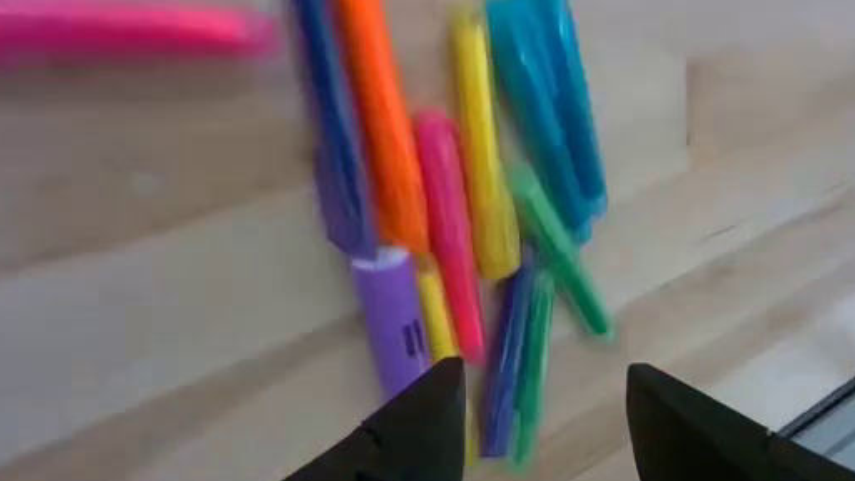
Question: What is the two-direction offset between the gripper axis and the pink marker located at column 435, row 127? A rough figure will do. Reply in plain English.
Answer: 3 cm to the left and 5 cm up should do it.

Question: how much the gripper must go left-right, up-down and front-back for touching the orange marker located at column 371, row 59? A rough figure will do. Reply in plain English.
Answer: Approximately 5 cm to the left, 6 cm up and 6 cm forward.

Question: What is the distance that the fingertips are from the purple marker located at column 386, row 284? A rough figure will do. Reply in plain English.
Answer: 7 cm in a straight line.

Question: Along the line the hand is pointing, how far ahead of the fingertips does the pink marker located at column 435, row 127 lie? A rough figure will do. Reply in plain English.
Answer: Around 7 cm to go.

